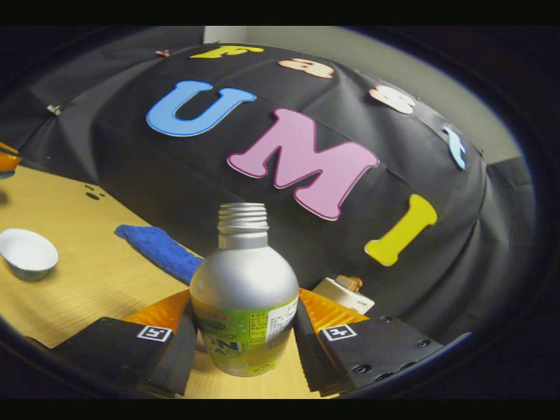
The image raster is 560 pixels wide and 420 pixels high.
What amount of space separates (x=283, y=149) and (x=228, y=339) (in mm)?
523

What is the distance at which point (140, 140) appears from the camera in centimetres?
44.0

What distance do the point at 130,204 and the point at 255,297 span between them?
62.4 cm

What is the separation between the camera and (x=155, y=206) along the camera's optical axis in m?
0.507

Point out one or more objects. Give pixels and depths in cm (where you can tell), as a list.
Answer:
- white toaster (344, 292): 51.0 cm
- folded blue towel (158, 249): 35.5 cm
- teacup (27, 252)

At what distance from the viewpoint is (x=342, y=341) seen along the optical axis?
0.220 ft

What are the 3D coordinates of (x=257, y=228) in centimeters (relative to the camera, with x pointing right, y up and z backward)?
(-1.2, -1.2, -10.7)

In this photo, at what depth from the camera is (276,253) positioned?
0.116m

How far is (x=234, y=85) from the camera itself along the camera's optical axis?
1.568 ft

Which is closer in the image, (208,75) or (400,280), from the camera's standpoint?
(208,75)

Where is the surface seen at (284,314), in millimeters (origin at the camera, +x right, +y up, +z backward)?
(5, -69, -98)

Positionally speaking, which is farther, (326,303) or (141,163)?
(141,163)

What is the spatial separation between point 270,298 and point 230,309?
22mm

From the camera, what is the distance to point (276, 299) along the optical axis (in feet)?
0.308

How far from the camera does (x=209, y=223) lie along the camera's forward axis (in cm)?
53.6

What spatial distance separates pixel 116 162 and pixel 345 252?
2.658 ft

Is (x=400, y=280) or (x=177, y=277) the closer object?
(x=177, y=277)

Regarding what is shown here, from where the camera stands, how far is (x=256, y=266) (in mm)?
99
